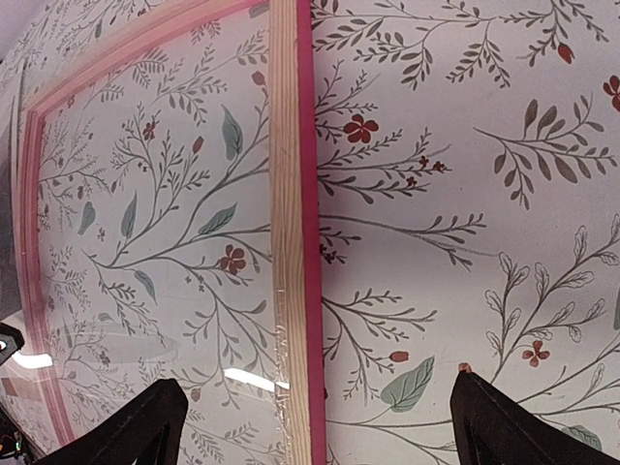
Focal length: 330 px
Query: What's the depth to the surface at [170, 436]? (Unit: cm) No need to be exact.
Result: approx. 9 cm
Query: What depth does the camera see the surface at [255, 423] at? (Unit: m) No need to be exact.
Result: approx. 0.16 m
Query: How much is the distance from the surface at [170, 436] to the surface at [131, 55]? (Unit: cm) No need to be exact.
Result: approx. 25 cm
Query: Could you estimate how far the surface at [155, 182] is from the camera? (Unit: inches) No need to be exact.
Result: approx. 7 in
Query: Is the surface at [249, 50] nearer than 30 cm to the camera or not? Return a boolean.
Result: true
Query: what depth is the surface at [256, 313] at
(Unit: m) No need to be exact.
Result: approx. 0.16 m
